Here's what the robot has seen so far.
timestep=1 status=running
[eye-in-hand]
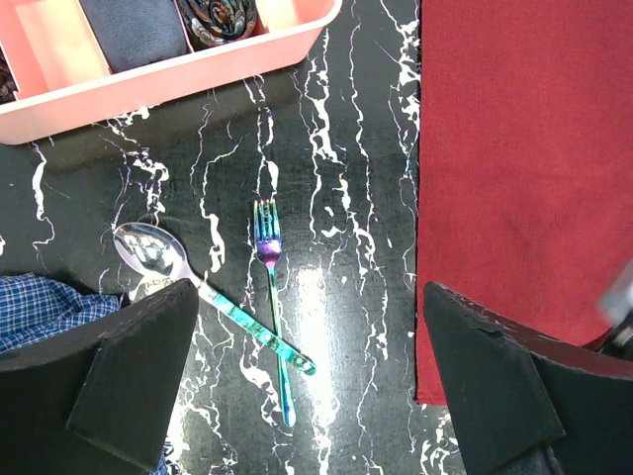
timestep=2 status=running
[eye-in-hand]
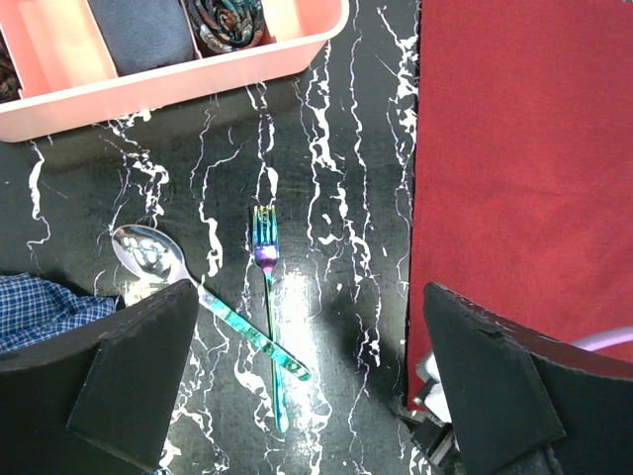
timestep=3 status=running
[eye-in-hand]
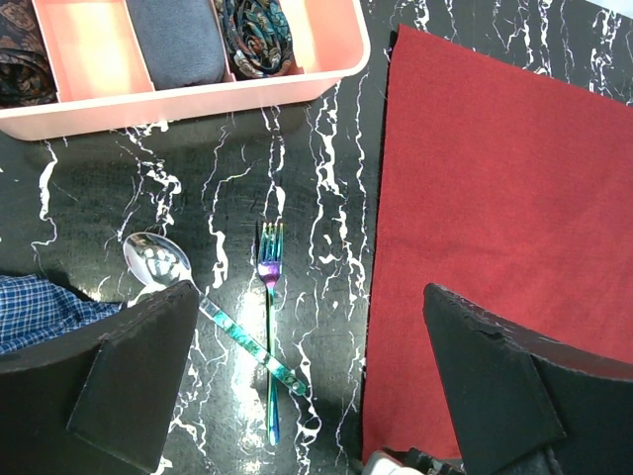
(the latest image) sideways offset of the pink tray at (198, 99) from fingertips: Left: 3.6 inches.
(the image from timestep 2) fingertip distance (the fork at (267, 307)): 8.7 inches.
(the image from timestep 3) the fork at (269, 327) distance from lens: 14.7 inches.
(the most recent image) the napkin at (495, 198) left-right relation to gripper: Right.
